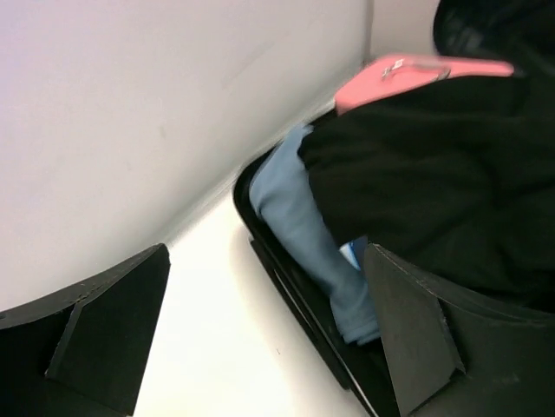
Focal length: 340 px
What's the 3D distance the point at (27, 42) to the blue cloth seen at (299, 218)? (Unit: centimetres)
37.3 cm

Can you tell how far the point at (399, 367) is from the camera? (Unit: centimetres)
10.8 cm

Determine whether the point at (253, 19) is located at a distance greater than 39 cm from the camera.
Yep

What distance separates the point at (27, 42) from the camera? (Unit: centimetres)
38.8 cm

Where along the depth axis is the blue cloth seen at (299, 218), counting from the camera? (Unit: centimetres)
39.6 cm

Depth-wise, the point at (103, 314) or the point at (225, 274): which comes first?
The point at (103, 314)

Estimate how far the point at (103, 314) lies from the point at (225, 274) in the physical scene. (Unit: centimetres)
43.8 cm

